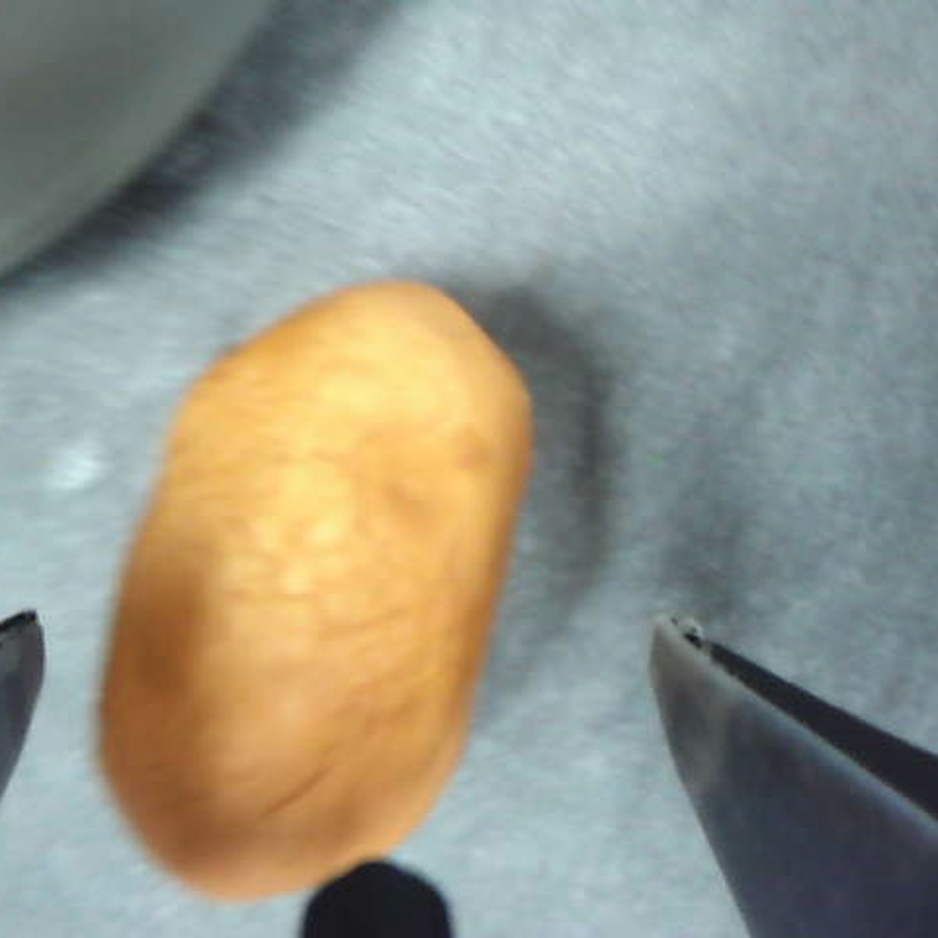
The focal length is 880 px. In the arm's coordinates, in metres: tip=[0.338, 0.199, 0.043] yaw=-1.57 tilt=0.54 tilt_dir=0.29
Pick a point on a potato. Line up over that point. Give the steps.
Potato: pixel (321, 575)
Going straight down, the gripper lands at: (364, 636)
Error right in the picture ≈ -0.001 m
Error up in the picture ≈ 0.009 m
Picture right, in the arm's axes = (cos(yaw), sin(yaw)) = (cos(-1.57), sin(-1.57)) = (0.001, -1.000)
Picture up, in the arm's axes = (-sin(yaw), cos(yaw)) = (1.000, 0.001)
Move = error right · picture right + error up · picture up = -0.001 · (0.001, -1.000) + 0.009 · (1.000, 0.001) = (0.009, 0.001) m
Goal = tip + move = (0.338, 0.199) + (0.009, 0.001) = (0.347, 0.200) m
Length of the move = √(0.009² + 0.001²) = 0.009 m
Lined up before moving (within 0.02 m)? 0.009 < 0.02, so yes
